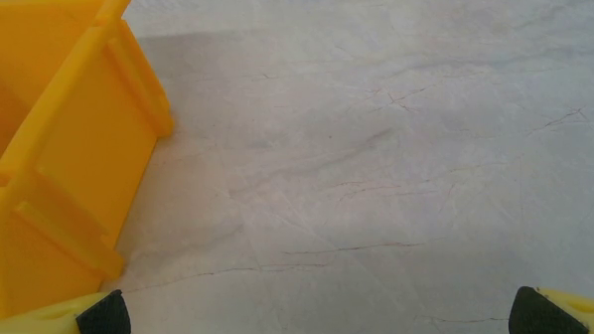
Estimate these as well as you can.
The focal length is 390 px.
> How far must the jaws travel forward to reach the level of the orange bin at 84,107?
8.8 cm along the approach axis.
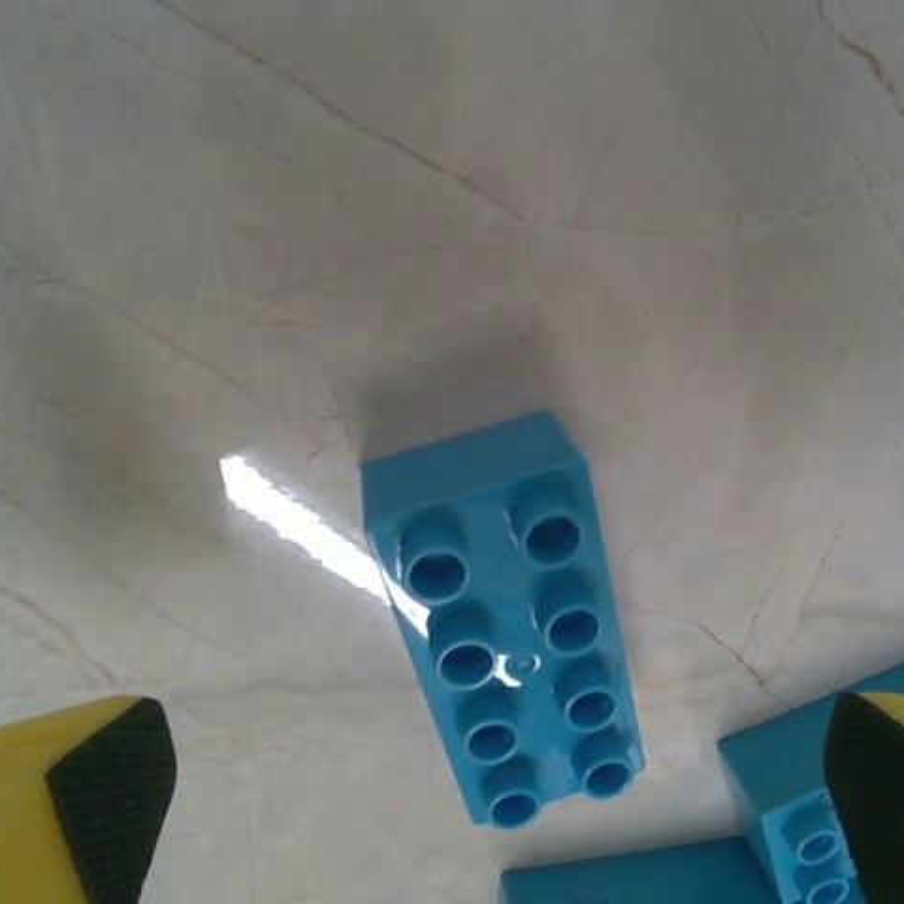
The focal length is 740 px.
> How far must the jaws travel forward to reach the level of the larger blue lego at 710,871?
3.8 cm along the approach axis.
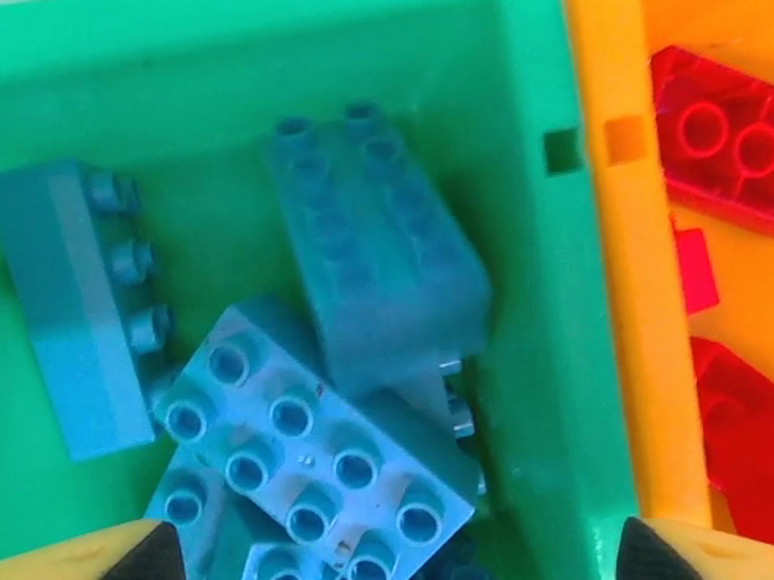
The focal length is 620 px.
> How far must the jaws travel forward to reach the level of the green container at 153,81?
4.0 cm along the approach axis.
